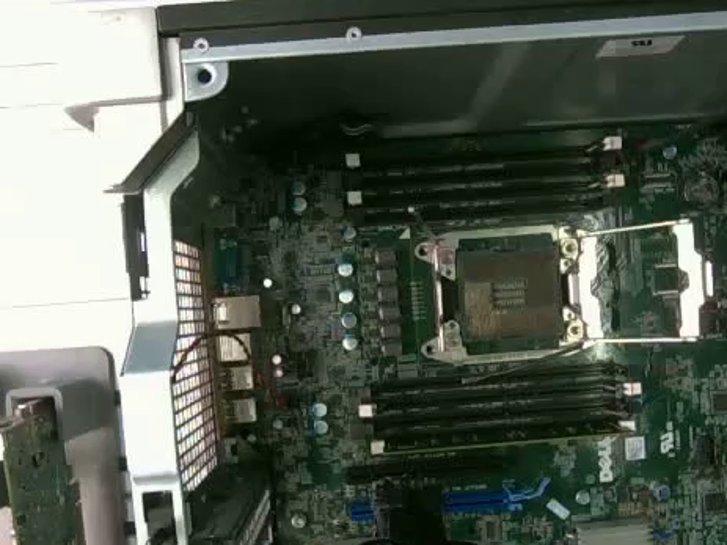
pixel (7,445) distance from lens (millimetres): 285
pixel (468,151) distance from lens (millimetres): 357
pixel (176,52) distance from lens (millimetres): 210
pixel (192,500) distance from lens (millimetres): 265
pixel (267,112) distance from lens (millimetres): 294
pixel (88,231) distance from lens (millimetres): 377
